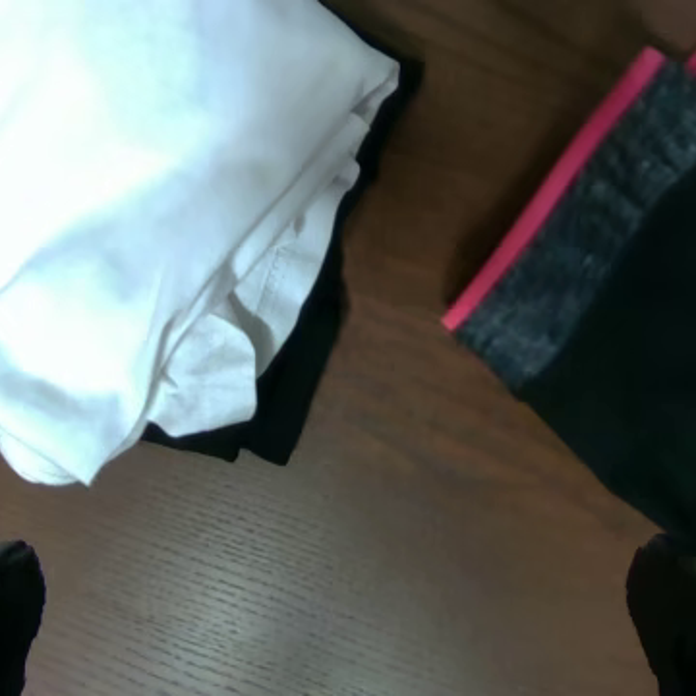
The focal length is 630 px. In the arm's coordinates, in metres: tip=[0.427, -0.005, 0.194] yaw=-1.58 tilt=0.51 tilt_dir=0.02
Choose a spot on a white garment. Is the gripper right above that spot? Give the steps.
White garment: at (55, 213)
Spot straight below the gripper: (341, 442)
Offset right in the image ≈ -0.101 m
Offset up in the image ≈ 0.086 m
Image right, in the arm's axes = (cos(yaw), sin(yaw)) = (cos(-1.58), sin(-1.58)) = (-0.009, -1.000)
Image up, in the arm's axes = (-sin(yaw), cos(yaw)) = (1.000, -0.009)
Move = offset right · image right + offset up · image up = -0.101 · (-0.009, -1.000) + 0.086 · (1.000, -0.009) = (0.087, 0.100) m
Goal = tip + move = (0.427, -0.005) + (0.087, 0.100) = (0.514, 0.095) m
Length of the move = √(0.087² + 0.100²) = 0.133 m
Lined up (within 0.02 m)? 0.133 ≥ 0.02, so no
